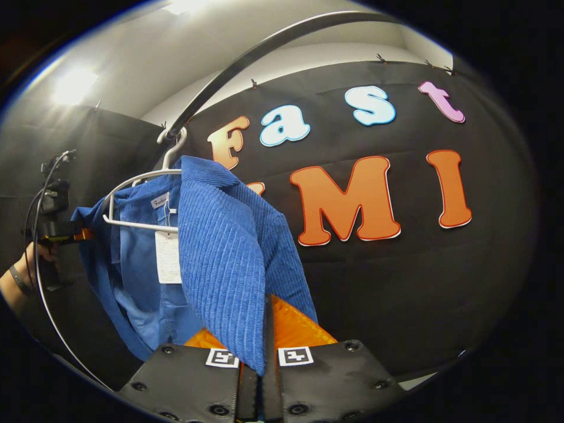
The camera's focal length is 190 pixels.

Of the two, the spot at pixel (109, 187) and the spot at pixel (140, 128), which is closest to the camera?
The spot at pixel (109, 187)
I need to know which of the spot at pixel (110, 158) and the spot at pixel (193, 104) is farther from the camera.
The spot at pixel (110, 158)
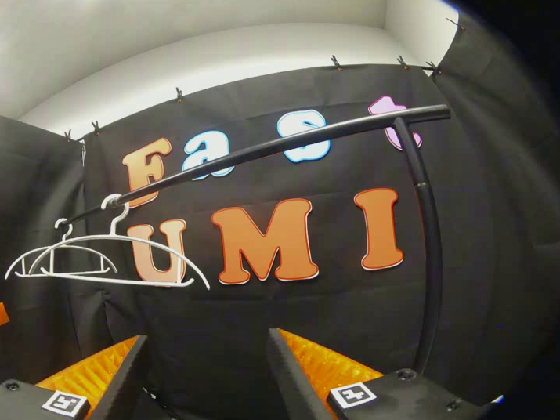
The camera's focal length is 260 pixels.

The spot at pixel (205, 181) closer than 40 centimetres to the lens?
No
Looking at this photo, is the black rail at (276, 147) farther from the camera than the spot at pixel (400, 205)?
No
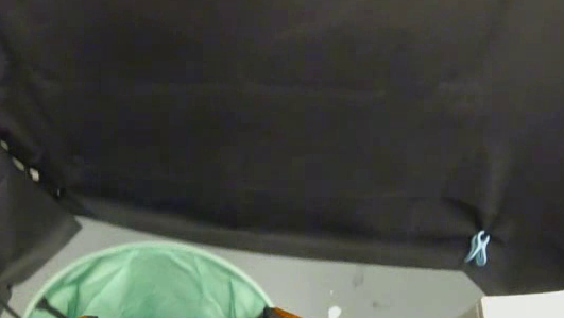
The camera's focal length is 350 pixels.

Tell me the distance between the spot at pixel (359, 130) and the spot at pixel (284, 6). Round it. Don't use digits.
Thirty-four centimetres
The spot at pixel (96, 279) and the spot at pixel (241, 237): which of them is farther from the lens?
The spot at pixel (241, 237)
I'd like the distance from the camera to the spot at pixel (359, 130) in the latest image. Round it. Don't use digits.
Seventy-six centimetres
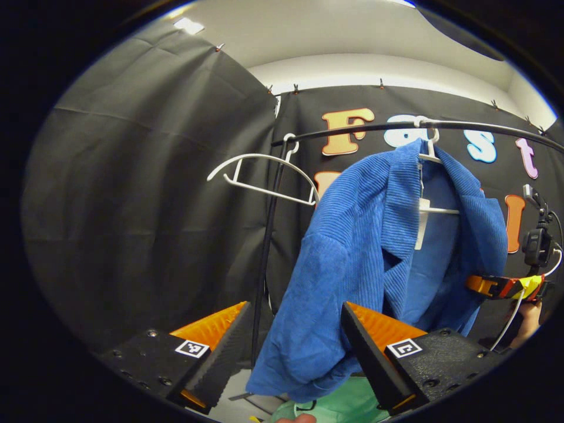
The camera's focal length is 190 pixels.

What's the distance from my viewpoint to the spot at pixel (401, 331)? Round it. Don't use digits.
Seven centimetres
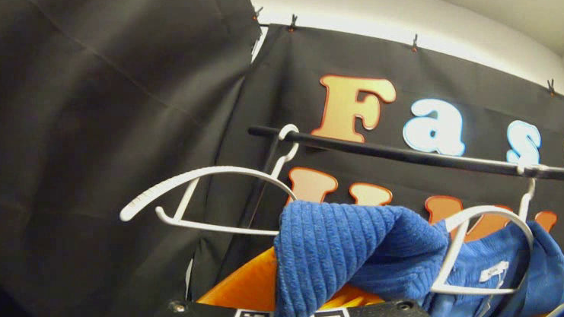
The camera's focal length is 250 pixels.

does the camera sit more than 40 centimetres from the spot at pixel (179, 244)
Yes
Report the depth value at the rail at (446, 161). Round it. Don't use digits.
Twenty-four centimetres
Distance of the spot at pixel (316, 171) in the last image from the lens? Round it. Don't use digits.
Seventy-four centimetres
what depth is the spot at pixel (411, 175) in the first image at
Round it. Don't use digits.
Fifty-two centimetres
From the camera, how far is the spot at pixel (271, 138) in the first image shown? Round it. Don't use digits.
Seventy-seven centimetres
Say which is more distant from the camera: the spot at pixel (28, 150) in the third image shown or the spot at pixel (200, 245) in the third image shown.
The spot at pixel (200, 245) in the third image shown
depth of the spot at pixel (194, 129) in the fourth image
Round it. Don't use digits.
Sixty-three centimetres
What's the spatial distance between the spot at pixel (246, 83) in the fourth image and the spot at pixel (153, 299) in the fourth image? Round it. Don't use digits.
One hundred twenty-six centimetres
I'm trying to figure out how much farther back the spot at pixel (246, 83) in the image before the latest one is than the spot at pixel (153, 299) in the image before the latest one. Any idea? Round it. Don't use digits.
Thirty-two centimetres
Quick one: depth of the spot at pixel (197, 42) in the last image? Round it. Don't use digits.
Sixty-five centimetres
